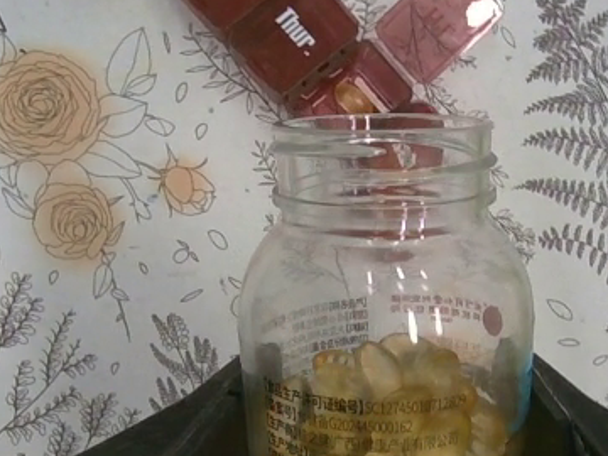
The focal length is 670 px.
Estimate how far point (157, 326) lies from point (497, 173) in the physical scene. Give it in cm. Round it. 14
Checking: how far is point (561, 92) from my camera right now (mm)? 257
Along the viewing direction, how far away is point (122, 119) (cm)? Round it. 25
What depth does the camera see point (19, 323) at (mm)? 237
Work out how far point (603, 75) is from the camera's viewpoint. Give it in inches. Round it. 10
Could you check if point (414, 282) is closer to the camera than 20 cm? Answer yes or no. Yes.
